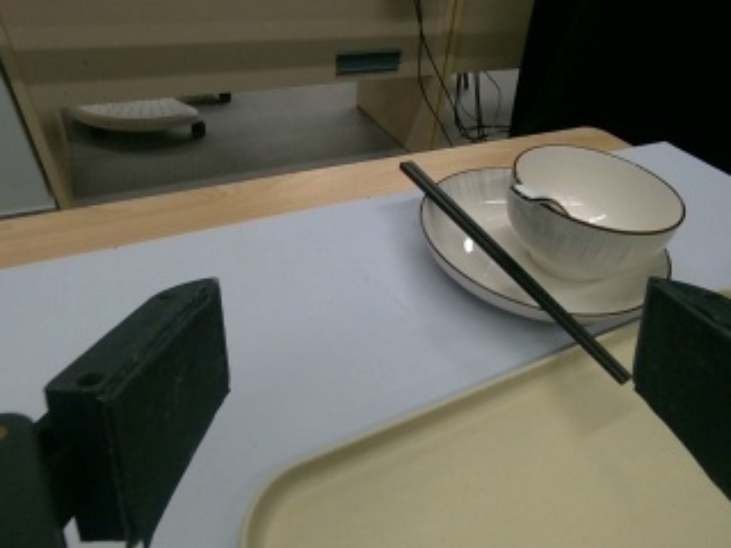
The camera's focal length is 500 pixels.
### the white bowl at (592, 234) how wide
4.0 inches

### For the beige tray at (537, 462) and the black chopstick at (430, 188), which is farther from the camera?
The black chopstick

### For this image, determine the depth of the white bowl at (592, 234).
11.6 inches

